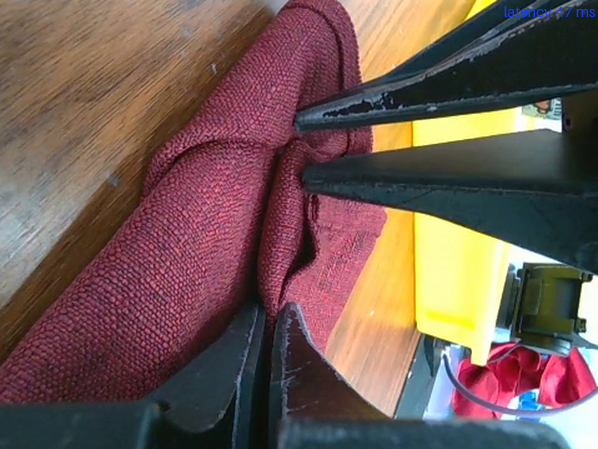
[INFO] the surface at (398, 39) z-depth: 0.259 meters
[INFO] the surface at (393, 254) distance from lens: 0.322 meters
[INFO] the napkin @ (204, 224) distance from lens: 0.107 meters
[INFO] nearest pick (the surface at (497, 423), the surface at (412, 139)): the surface at (497, 423)
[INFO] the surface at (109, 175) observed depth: 0.101 meters
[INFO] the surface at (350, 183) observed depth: 0.127 meters
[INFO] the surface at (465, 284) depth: 0.360 meters
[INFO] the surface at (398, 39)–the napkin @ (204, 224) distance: 0.195 meters
